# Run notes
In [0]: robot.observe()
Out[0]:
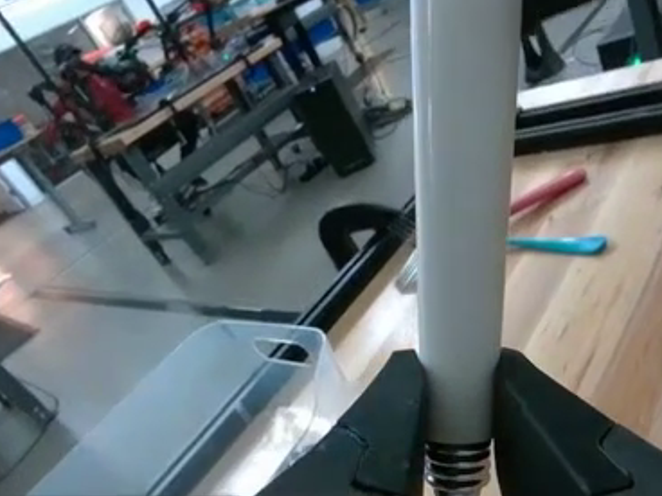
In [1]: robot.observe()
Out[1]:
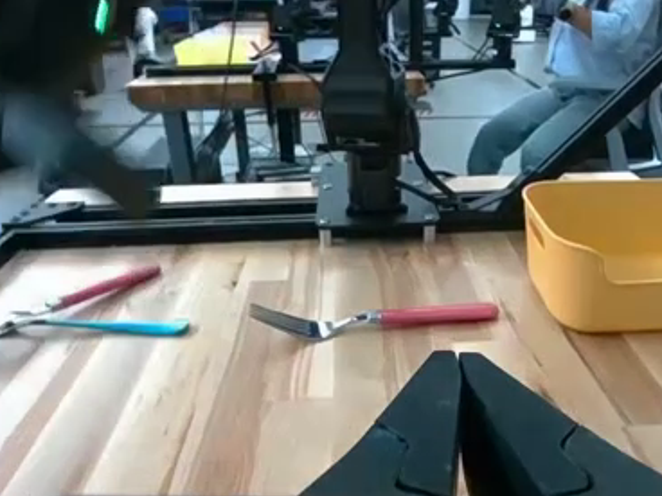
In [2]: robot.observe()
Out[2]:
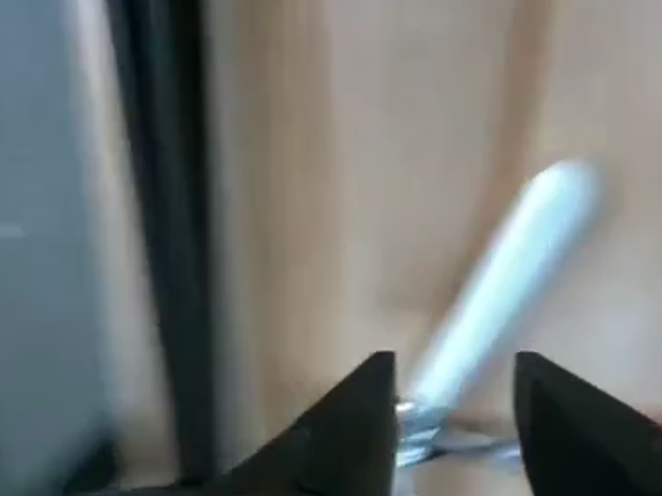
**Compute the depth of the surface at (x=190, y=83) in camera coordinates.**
Roughly 17 centimeters.

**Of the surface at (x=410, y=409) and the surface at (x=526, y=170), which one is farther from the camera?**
The surface at (x=410, y=409).

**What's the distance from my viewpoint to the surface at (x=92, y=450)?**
Roughly 23 centimeters.

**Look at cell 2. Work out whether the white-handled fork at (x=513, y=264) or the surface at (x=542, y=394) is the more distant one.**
The white-handled fork at (x=513, y=264).

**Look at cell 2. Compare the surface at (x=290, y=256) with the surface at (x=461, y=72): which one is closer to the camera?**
The surface at (x=461, y=72).

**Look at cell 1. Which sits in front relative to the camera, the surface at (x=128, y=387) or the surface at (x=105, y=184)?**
The surface at (x=105, y=184).

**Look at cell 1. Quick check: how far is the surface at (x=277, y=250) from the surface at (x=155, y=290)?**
Roughly 12 centimeters.

